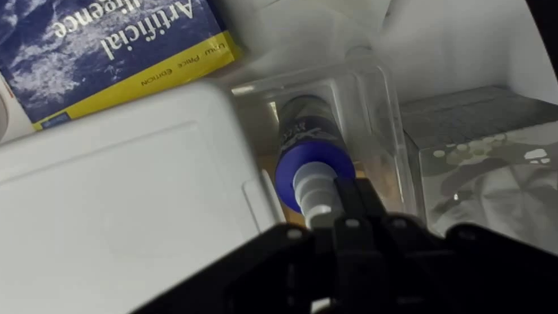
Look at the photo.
Question: If you measured from the camera, how much farther would pixel (77, 43) be than pixel (216, 284)? A rough figure will do.
Answer: Around 22 cm

Question: Which is nearest the camera out of pixel (515, 79) and pixel (392, 147)?
Answer: Pixel (392, 147)

Question: distance from camera to the white lid near (79, 226)? A rough figure will do.
Answer: Around 28 cm

Question: what depth is pixel (64, 289) at
A rough figure will do.
Answer: Around 30 cm

Question: 20 cm: is pixel (448, 196) farther than that from the camera? (Y/N)
Answer: Y

Question: What distance separates pixel (61, 311) from the camera? A rough figure will do.
Answer: Around 30 cm

